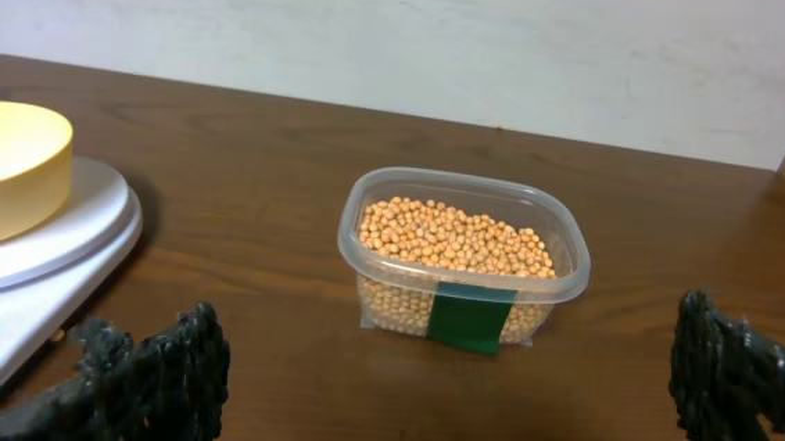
Q1. Is the pale yellow bowl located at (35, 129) sitting left or right of the fingertips?
[A] right [B] left
A1. B

Q2. Check: the white kitchen scale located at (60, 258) lies to the left of the end effector?
[A] Yes [B] No
A2. A

Q3. sideways move needed to align with the green label?
A3. right by 15 mm

Q4. What is the forward (approach-axis) distance from the jaw tips to the green label?
[A] 205 mm [B] 145 mm
A4. B

